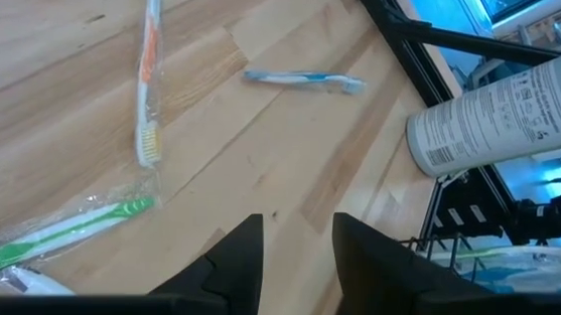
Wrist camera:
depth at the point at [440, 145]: 459 mm
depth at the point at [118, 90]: 239 mm
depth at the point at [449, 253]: 292 mm
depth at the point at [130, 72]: 249 mm
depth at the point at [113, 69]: 240 mm
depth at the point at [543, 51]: 447 mm
